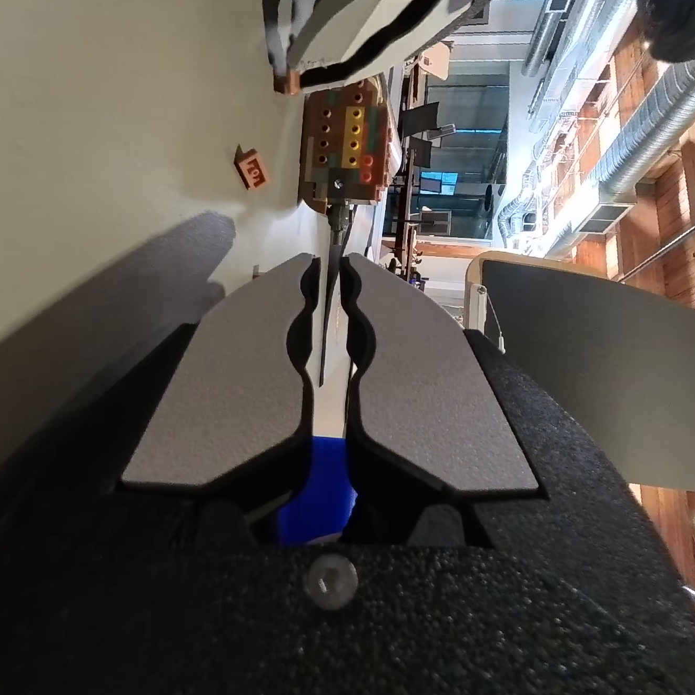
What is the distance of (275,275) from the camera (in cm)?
11.0

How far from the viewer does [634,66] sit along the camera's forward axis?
436.3 cm

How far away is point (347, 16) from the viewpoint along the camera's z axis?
139 millimetres

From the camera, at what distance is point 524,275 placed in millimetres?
639

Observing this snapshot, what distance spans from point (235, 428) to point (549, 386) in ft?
2.039

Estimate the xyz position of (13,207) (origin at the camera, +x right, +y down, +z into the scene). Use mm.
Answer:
(-55, -23, 64)

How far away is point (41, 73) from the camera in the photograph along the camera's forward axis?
0.208ft

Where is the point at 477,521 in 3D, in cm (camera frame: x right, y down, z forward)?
(1.8, 2.4, 6.6)

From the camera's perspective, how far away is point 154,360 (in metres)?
0.086

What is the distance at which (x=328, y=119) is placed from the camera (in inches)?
8.14

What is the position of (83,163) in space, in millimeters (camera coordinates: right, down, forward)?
(-52, -36, 76)

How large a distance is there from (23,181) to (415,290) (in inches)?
3.34

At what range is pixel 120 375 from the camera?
0.099m

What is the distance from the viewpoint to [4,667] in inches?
1.85
